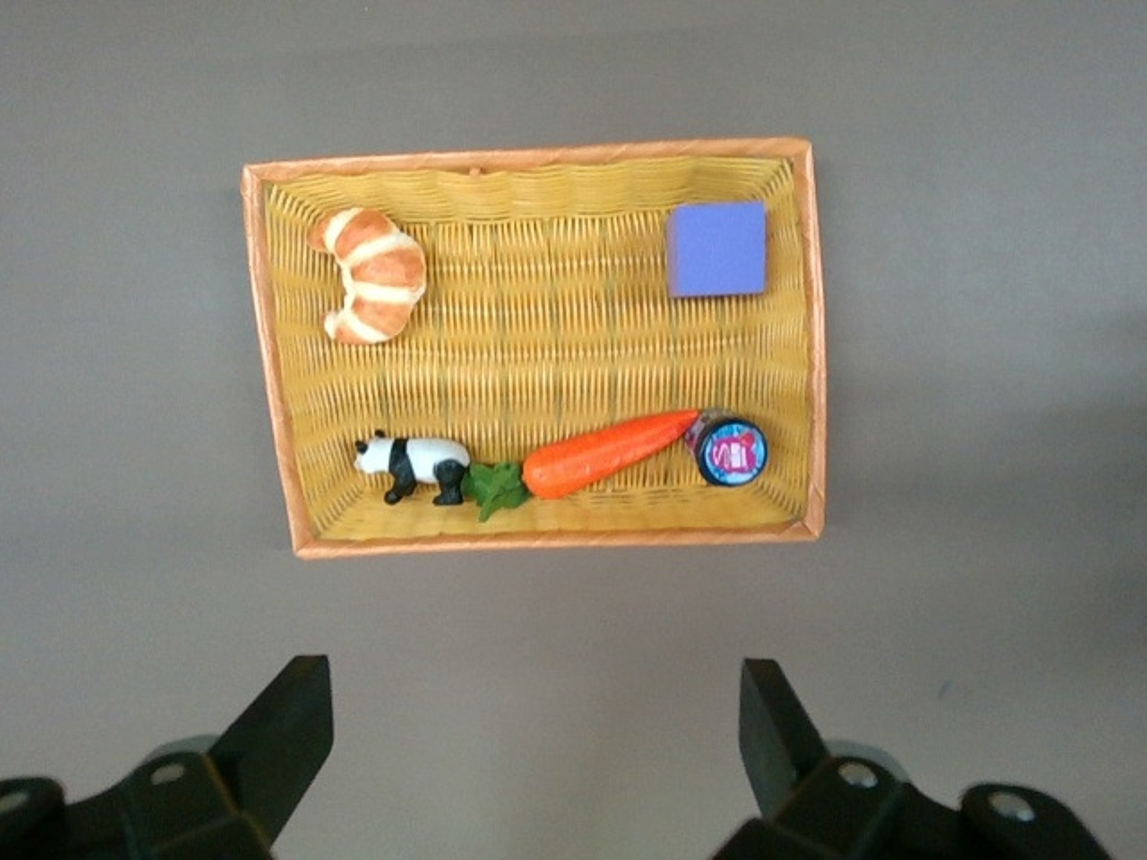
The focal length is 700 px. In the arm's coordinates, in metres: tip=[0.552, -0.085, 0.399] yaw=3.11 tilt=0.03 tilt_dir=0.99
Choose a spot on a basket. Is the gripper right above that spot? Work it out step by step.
Basket: pixel (547, 332)
Spot straight below the gripper: (573, 466)
Error right in the picture ≈ -0.019 m
Error up in the picture ≈ 0.101 m
Picture right, in the arm's axes = (cos(yaw), sin(yaw)) = (cos(3.11), sin(3.11)) = (-1.000, 0.032)
Picture up, in the arm's axes = (-sin(yaw), cos(yaw)) = (-0.032, -1.000)
Move = error right × picture right + error up × picture up = -0.019 × (-1.000, 0.032) + 0.101 × (-0.032, -1.000) = (0.016, -0.102) m
New position = tip + move = (0.552, -0.085) + (0.016, -0.102) = (0.568, -0.187) m
Length of the move = √(0.016² + (-0.102)²) = 0.103 m
Lined up (within 0.02 m)? 0.103 ≥ 0.02, so no
